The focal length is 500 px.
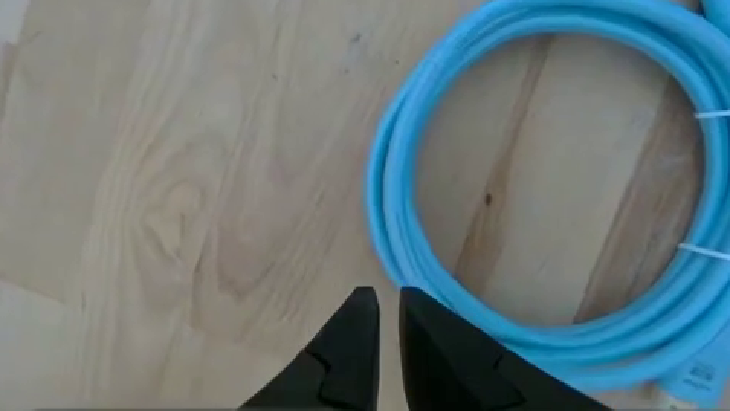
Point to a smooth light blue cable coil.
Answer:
(578,181)

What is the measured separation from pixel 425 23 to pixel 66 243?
0.538ft

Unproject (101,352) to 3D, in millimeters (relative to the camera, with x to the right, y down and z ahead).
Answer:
(-109, 61, 196)

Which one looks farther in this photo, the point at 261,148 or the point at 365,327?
the point at 261,148

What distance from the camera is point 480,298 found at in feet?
0.616

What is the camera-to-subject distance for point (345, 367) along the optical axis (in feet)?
0.225

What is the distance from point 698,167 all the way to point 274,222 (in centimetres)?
15.4

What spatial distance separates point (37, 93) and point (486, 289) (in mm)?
190

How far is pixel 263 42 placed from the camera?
18.3cm

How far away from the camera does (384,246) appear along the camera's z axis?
6.94 inches

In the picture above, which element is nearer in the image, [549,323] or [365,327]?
[365,327]

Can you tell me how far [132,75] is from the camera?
18.5 cm

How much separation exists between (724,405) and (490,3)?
169mm

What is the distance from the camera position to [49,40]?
18.5cm

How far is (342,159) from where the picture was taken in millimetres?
185

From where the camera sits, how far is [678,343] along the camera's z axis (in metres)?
0.165

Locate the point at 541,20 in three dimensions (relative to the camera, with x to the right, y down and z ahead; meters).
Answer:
(0.057, -0.059, 0.163)
